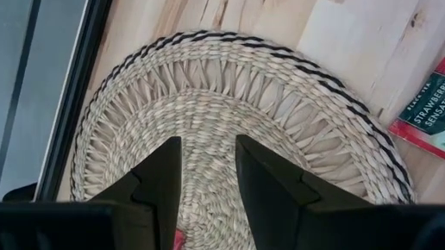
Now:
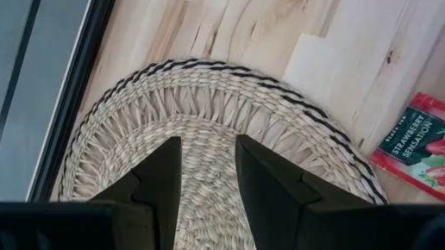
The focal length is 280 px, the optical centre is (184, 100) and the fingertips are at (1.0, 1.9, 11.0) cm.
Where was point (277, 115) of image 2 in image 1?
[291, 86]
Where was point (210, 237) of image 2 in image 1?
[223, 211]
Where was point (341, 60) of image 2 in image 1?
[361, 26]
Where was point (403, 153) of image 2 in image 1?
[425, 121]
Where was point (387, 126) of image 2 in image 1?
[409, 93]
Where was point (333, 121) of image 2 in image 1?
[350, 90]
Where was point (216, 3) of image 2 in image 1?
out of view
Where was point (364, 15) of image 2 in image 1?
out of view
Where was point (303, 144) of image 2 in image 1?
[319, 115]
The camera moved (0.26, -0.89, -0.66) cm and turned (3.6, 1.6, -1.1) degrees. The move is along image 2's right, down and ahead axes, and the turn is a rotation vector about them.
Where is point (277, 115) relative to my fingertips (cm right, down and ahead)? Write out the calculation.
In image 1: (291, 86)
Lens distortion: small
Without the rotation = (291, 86) rotated by (-3.6, -1.6, 1.1) degrees = (282, 106)
Shift in y = 106 - 115 = -9 px, too small to triangulate
Depth by eye ≈ 25.4 cm
Right of the camera = (x - centre x) × depth / focal length = (277 - 184) × 25.4 / 280 = 8.4 cm
Down from the camera = (y - centre y) × depth / focal length = (115 - 100) × 25.4 / 280 = 1.4 cm
From the fingertips = (right, down, depth) - fingertips = (8.4, 1.4, 25.4) - (1.0, 1.9, 11.0) = (7.4, -0.5, 14.4) cm
Between the fingers? no
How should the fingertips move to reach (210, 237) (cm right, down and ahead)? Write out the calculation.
In image 1: (223, 211)
Lens distortion: small
Without the rotation = (223, 211) rotated by (-3.6, -1.6, 1.1) degrees = (214, 232)
Shift in y = 232 - 237 = -5 px, too small to triangulate
Depth by eye ≈ 27.4 cm
Right of the camera = (x - centre x) × depth / focal length = (210 - 184) × 27.4 / 280 = 2.5 cm
Down from the camera = (y - centre y) × depth / focal length = (237 - 100) × 27.4 / 280 = 13.4 cm
From the fingertips = (right, down, depth) - fingertips = (2.5, 13.4, 27.4) - (1.0, 1.9, 11.0) = (1.5, 11.5, 16.4) cm
Between the fingers? no
